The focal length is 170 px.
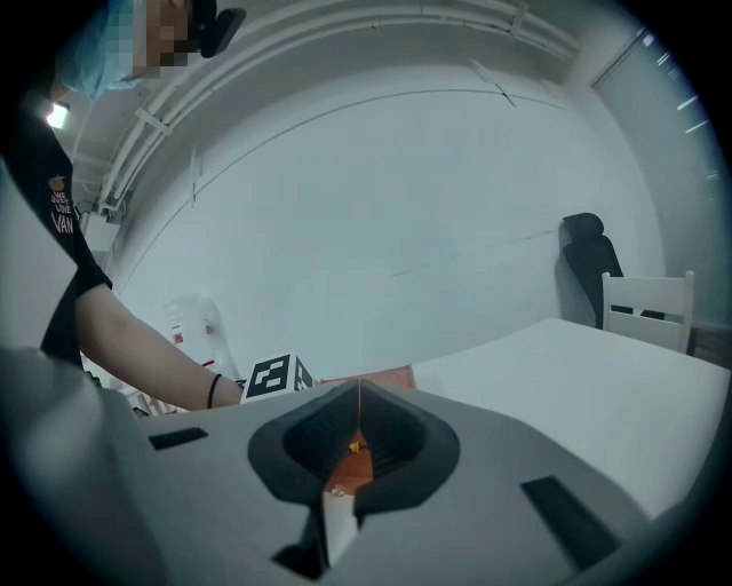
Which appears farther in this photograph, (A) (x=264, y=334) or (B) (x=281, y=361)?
(A) (x=264, y=334)

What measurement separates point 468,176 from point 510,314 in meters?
0.714

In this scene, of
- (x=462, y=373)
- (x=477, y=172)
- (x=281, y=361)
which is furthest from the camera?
(x=477, y=172)

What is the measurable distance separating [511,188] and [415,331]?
90.9 centimetres

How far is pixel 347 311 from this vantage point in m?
0.799

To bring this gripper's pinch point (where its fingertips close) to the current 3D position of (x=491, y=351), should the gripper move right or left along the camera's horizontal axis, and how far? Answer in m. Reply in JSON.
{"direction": "right", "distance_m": 0.389}

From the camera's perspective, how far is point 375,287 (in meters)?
0.778

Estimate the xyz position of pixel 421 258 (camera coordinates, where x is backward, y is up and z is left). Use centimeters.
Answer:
(-74.7, 15.6, -25.3)

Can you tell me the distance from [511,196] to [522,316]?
0.621 m

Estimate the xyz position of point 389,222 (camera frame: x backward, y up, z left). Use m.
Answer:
(-0.756, 0.322, -0.112)

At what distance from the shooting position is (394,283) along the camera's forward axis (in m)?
0.767

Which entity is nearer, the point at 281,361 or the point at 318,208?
the point at 281,361

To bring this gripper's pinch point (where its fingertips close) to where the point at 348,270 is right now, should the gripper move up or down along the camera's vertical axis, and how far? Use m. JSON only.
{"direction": "up", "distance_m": 0.155}

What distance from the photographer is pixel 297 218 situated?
31.79 inches

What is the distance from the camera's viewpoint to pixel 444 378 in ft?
1.379

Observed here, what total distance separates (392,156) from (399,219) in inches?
13.88

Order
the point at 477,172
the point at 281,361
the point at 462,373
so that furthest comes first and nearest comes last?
1. the point at 477,172
2. the point at 462,373
3. the point at 281,361

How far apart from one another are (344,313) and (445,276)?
1.615ft

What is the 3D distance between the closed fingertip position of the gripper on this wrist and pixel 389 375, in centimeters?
32.9

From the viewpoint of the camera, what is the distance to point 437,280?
742mm

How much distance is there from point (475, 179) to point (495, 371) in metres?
0.869

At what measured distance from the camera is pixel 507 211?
0.676m

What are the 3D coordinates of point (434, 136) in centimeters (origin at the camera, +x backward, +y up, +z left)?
(-70.0, 83.2, -36.8)

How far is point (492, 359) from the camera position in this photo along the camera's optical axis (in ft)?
1.314

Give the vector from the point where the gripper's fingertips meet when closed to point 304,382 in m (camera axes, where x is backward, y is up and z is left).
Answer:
(-0.079, -0.054, 0.064)

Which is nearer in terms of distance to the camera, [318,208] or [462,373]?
[462,373]

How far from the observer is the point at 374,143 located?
2.432ft
